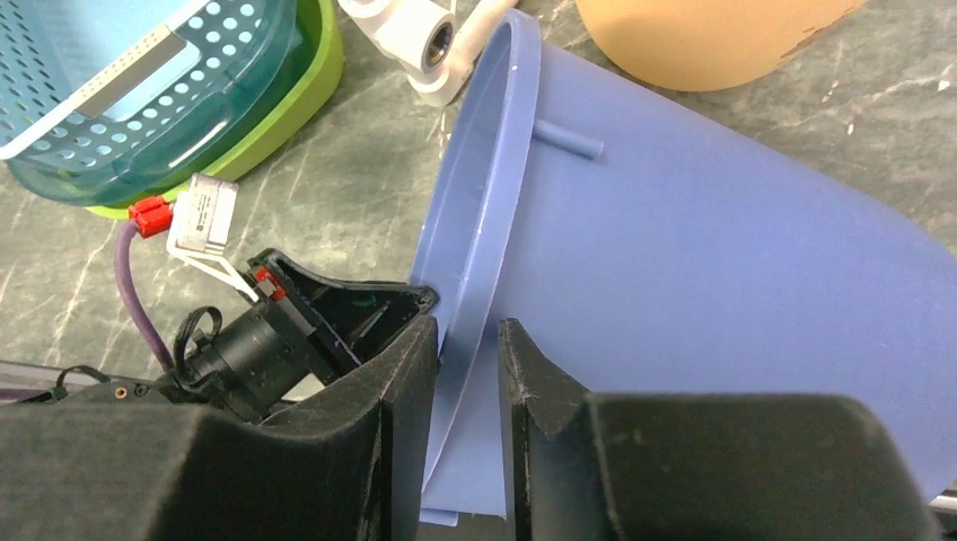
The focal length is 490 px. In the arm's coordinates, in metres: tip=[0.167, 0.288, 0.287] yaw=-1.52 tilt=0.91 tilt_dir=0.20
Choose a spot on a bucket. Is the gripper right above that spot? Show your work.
Bucket: pixel (695, 269)
Going straight down, the gripper lands at: (468, 329)
Offset right in the image ≈ 0.071 m
Offset up in the image ≈ 0.018 m
Image right, in the arm's axes = (cos(yaw), sin(yaw)) = (cos(-1.52), sin(-1.52)) = (0.051, -0.999)
Image up, in the arm's axes = (-sin(yaw), cos(yaw)) = (0.999, 0.051)
Move = offset right · image right + offset up · image up = 0.071 · (0.051, -0.999) + 0.018 · (0.999, 0.051) = (0.022, -0.070) m
Goal = tip + move = (0.167, 0.288) + (0.022, -0.070) = (0.189, 0.218) m
Length of the move = √(0.022² + (-0.070)²) = 0.073 m
Lined up (within 0.02 m)? 0.073 ≥ 0.02, so no
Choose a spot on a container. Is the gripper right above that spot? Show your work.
Container: pixel (688, 44)
Going straight down, the gripper lands at: (468, 329)
Offset right in the image ≈ 0.104 m
Offset up in the image ≈ 0.170 m
Image right, in the arm's axes = (cos(yaw), sin(yaw)) = (cos(-1.52), sin(-1.52)) = (0.051, -0.999)
Image up, in the arm's axes = (-sin(yaw), cos(yaw)) = (0.999, 0.051)
Move = offset right · image right + offset up · image up = 0.104 · (0.051, -0.999) + 0.170 · (0.999, 0.051) = (0.175, -0.095) m
Goal = tip + move = (0.167, 0.288) + (0.175, -0.095) = (0.342, 0.193) m
Length of the move = √(0.175² + (-0.095)²) = 0.199 m
Lined up (within 0.02 m)? 0.199 ≥ 0.02, so no
